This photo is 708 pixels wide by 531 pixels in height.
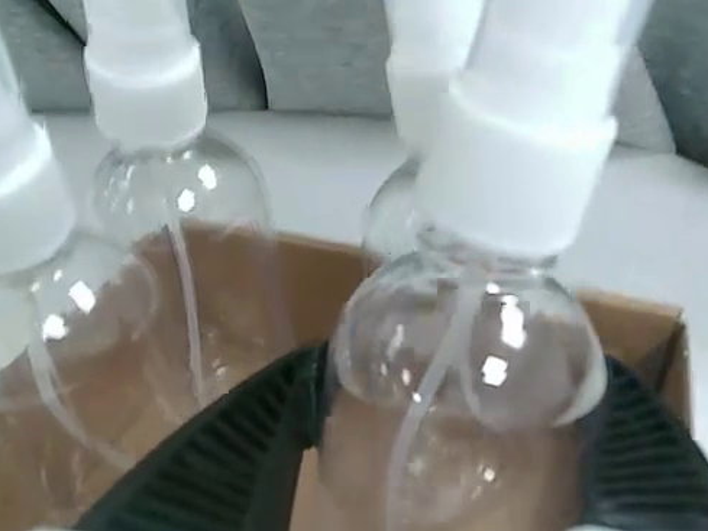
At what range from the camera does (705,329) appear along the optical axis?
273mm

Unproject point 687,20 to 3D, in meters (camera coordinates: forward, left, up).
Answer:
(0.288, -0.150, 0.110)

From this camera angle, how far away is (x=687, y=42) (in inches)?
11.69

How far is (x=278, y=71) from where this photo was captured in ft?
1.28

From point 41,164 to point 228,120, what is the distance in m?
0.36

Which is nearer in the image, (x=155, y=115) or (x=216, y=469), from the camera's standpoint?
(x=216, y=469)

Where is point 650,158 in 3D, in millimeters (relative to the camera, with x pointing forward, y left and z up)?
(371, -171, 62)

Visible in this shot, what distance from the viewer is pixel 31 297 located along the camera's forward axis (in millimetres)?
126

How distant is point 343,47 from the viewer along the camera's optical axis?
1.179 ft

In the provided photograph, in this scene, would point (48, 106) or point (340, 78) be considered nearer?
point (340, 78)

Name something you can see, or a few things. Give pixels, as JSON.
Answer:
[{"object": "upright clear bottle", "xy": [462, 343]}]

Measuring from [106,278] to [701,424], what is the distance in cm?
21.4

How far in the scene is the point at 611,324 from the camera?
0.727 ft

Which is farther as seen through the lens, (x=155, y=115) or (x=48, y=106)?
(x=48, y=106)

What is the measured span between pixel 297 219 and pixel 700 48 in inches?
8.73

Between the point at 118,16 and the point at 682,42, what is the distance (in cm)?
26.7

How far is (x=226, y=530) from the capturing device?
0.09 meters

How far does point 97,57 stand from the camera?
0.451ft
